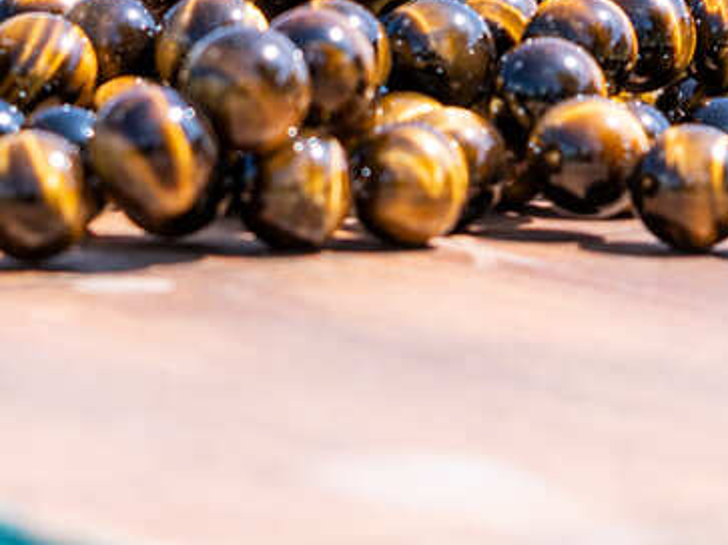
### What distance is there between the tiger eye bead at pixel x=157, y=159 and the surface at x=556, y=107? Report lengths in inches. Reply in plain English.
The actual distance between the tiger eye bead at pixel x=157, y=159 and the surface at x=556, y=107 is close to 1.2 in.

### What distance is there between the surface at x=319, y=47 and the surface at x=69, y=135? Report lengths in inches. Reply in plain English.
The actual distance between the surface at x=319, y=47 and the surface at x=69, y=135 is close to 0.7 in.

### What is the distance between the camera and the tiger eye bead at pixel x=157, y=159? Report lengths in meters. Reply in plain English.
The depth of the tiger eye bead at pixel x=157, y=159 is 0.155 m.

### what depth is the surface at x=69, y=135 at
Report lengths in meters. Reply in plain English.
The surface at x=69, y=135 lies at roughly 0.162 m from the camera.

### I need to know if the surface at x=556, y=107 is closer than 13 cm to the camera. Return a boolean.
false

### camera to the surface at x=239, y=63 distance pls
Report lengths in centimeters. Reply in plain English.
The surface at x=239, y=63 lies at roughly 15.7 cm from the camera.

